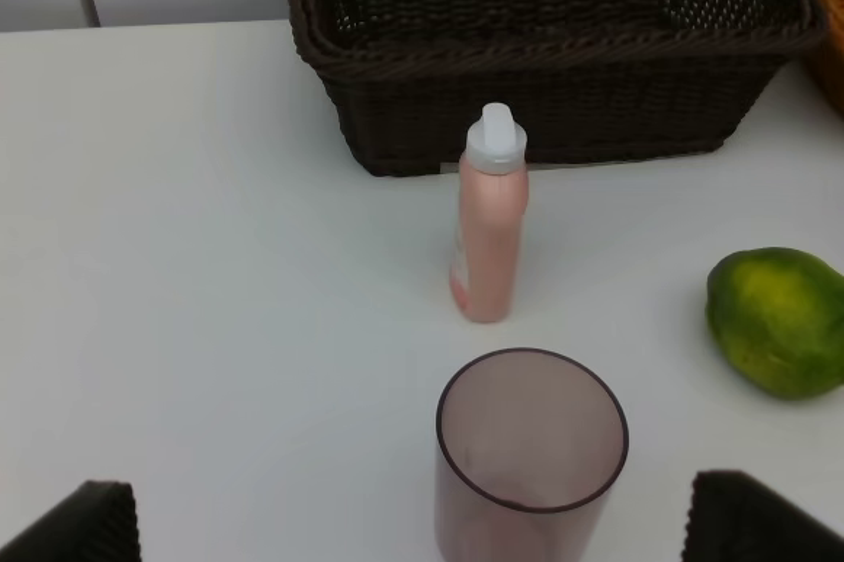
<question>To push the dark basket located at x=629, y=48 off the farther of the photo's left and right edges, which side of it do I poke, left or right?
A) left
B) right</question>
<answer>B) right</answer>
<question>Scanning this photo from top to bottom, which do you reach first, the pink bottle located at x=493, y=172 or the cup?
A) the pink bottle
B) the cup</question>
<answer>A) the pink bottle</answer>
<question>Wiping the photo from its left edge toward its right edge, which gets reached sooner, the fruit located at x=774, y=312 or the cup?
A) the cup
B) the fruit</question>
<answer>A) the cup</answer>
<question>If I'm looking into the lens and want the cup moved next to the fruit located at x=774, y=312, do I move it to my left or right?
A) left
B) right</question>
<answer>A) left</answer>
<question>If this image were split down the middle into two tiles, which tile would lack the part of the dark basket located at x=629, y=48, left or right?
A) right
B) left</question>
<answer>B) left</answer>
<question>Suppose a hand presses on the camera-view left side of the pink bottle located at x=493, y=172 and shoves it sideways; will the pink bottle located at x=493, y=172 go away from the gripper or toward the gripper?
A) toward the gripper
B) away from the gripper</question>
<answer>B) away from the gripper</answer>
